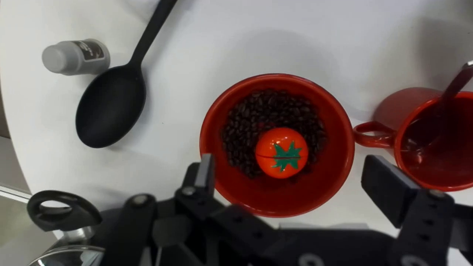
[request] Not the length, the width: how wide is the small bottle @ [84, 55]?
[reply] 3.8 cm
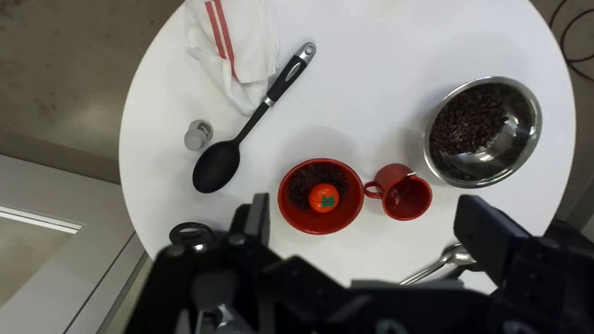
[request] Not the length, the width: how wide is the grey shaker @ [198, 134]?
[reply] 4.2 cm
